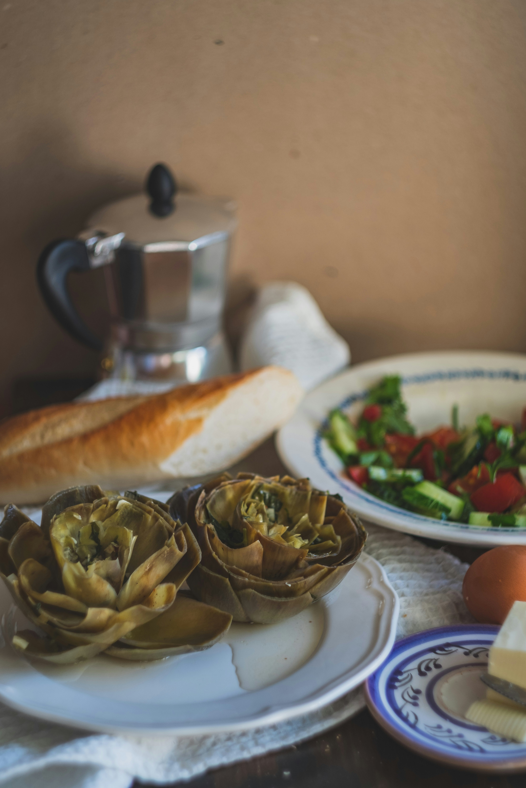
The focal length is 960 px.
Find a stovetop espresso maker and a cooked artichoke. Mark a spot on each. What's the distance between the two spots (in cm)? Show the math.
Stovetop espresso maker: at (151, 282), depth: about 78.0 cm
Cooked artichoke: at (266, 544), depth: about 53.2 cm
Offset in the image plane: about 19.8 cm
Depth offset = 78.0 - 53.2 = 24.8 cm
Straight-line distance = sqrt(offset in the image plane^2 + depth offset^2) = sqrt(19.8^2 + 24.8^2) = 31.7 cm
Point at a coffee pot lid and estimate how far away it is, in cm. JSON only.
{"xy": [166, 214], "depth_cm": 78.1}
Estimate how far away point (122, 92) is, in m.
0.82
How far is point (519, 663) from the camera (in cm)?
50.4
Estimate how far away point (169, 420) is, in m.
0.70
